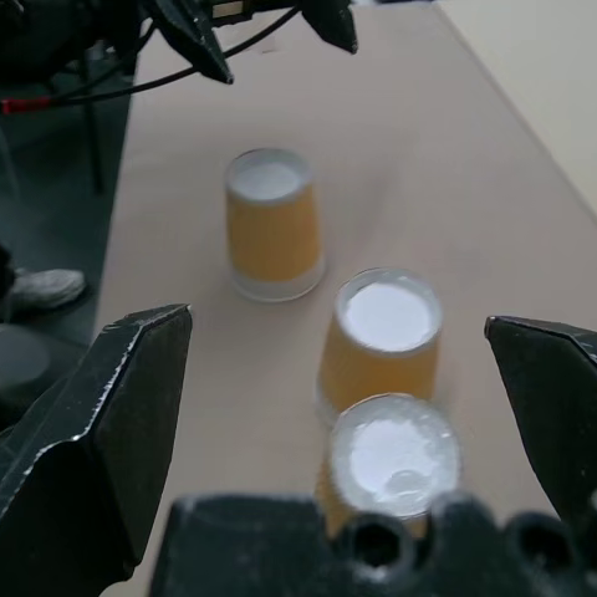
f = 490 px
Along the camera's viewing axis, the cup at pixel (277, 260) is 31.1 centimetres out.
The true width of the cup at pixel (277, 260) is 5.7 centimetres.
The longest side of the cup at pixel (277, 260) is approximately 9.8 centimetres.
